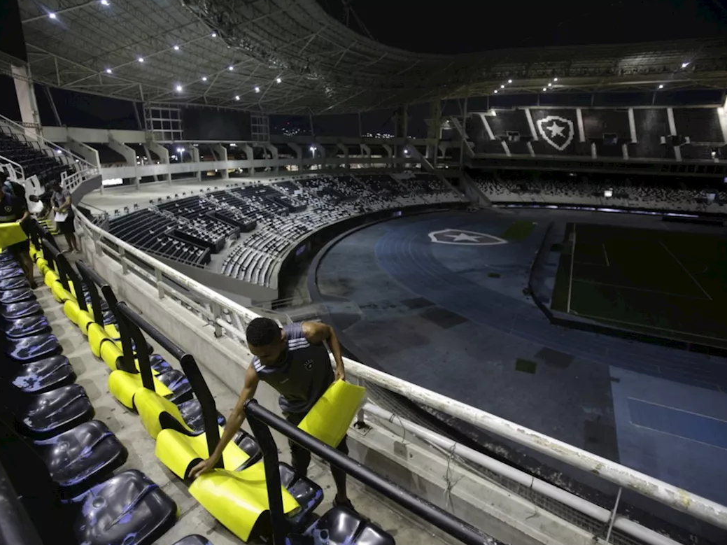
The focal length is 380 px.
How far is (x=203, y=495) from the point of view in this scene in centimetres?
230

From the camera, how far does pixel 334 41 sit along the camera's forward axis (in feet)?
78.1

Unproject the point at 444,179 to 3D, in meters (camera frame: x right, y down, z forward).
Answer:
(9.88, -11.51, 47.55)

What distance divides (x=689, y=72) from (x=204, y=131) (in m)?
43.3

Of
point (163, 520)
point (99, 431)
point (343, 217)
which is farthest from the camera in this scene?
point (343, 217)

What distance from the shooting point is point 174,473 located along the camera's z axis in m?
2.65

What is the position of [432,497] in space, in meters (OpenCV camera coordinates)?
(0.46, 1.53, 2.63)

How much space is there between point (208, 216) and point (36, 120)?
1156cm

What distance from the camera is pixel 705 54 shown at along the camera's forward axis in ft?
97.2

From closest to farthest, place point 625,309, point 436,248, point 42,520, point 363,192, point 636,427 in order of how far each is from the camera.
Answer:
1. point 42,520
2. point 636,427
3. point 625,309
4. point 436,248
5. point 363,192

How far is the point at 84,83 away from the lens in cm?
2935

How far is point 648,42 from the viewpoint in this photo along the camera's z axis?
27819 millimetres

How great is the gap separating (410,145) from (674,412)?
43.6 metres

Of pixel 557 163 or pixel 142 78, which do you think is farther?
pixel 557 163

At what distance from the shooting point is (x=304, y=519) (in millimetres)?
2226

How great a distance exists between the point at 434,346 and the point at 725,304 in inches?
529

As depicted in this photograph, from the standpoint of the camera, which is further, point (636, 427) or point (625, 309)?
point (625, 309)

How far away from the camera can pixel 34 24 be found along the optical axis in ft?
63.0

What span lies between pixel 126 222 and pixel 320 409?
15989mm

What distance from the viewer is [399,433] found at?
3002mm

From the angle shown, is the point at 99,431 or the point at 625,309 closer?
the point at 99,431

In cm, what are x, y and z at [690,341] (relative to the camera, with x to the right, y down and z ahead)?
(1055, 222, 1291)

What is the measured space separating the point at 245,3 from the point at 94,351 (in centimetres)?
2062
